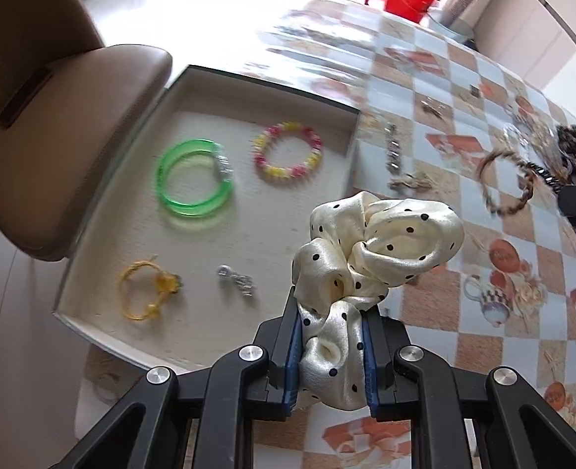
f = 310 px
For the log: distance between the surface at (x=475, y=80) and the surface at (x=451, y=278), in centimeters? About 37.0 centimeters
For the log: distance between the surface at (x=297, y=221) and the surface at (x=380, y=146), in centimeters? About 14.1 centimeters
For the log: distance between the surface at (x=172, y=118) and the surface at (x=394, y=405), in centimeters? About 33.5 centimeters
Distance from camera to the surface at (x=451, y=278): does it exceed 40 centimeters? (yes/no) No
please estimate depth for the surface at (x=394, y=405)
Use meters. About 0.065 meters
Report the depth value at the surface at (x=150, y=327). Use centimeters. About 23.2 centimeters
